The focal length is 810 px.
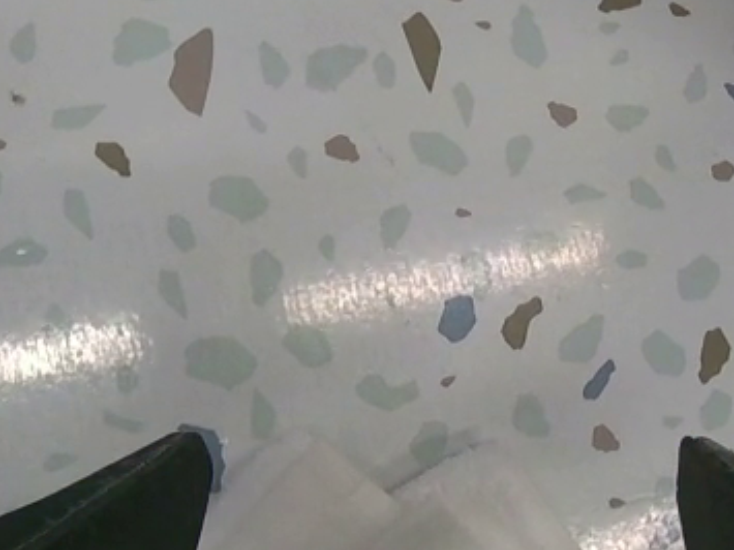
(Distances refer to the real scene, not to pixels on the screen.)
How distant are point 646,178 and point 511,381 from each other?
0.089m

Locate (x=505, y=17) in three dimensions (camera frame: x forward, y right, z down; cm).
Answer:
(28.0, 4.8, -8.9)

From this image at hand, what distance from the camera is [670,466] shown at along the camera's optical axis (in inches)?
10.43

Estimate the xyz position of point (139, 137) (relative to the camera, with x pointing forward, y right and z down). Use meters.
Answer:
(0.255, -0.067, -0.041)

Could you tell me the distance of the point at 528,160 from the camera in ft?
0.898

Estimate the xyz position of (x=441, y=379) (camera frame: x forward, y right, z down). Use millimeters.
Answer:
(258, 24, 34)

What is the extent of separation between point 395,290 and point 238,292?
0.159 feet

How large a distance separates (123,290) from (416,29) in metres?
0.126

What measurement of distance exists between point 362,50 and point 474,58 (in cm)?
3.8

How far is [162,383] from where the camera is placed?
0.245 meters

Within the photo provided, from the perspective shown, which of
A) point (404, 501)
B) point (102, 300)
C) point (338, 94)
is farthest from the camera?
point (338, 94)

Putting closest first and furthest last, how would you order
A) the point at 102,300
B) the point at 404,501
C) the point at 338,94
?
the point at 404,501 < the point at 102,300 < the point at 338,94

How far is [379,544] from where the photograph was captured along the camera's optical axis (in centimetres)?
21.4

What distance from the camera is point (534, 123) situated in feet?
0.907

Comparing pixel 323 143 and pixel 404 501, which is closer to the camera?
pixel 404 501

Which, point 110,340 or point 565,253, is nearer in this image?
point 110,340

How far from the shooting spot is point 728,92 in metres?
0.291

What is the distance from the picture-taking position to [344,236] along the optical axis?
0.853ft

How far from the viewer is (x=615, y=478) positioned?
0.261 m

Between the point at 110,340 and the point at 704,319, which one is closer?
the point at 110,340

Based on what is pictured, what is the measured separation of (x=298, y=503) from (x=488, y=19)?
0.172 metres

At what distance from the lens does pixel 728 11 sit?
296 mm

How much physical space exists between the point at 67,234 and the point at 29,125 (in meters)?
0.034
